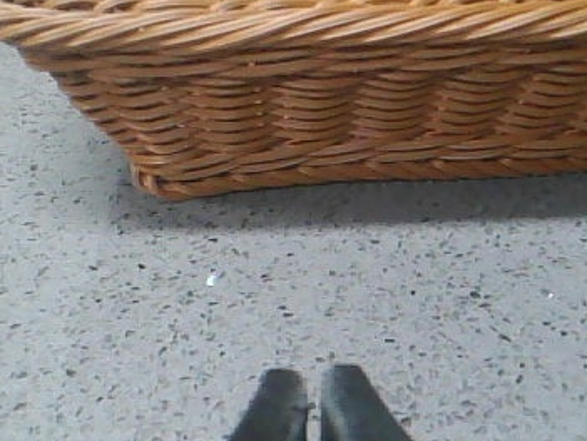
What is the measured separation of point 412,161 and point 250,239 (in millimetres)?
53

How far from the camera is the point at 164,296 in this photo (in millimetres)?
213

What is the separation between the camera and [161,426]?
0.580 feet

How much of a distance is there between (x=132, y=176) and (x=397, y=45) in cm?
9.8

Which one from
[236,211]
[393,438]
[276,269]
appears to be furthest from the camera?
[236,211]

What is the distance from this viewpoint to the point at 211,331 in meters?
0.201

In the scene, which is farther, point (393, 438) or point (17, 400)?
point (17, 400)

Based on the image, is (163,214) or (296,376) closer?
(296,376)

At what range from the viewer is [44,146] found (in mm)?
285

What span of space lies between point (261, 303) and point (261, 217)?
0.127 ft

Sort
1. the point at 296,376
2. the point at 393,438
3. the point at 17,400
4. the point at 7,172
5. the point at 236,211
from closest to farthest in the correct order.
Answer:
the point at 393,438, the point at 296,376, the point at 17,400, the point at 236,211, the point at 7,172

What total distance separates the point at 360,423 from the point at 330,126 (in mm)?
143

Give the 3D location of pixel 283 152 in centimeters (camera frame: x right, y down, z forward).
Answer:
(-0.3, -1.9, 23.6)

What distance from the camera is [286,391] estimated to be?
0.101m

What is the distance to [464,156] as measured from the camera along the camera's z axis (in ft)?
0.785

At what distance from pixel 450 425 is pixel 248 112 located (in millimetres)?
97

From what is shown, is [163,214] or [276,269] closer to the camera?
[276,269]

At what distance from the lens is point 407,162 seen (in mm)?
242

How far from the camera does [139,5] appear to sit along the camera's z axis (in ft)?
0.636

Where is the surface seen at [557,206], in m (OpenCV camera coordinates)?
(0.077, -0.004, 0.238)

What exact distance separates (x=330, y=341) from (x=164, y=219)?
0.072 meters

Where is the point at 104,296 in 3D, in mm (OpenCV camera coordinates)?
(-49, 20, 214)

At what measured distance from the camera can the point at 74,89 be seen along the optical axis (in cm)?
21.9
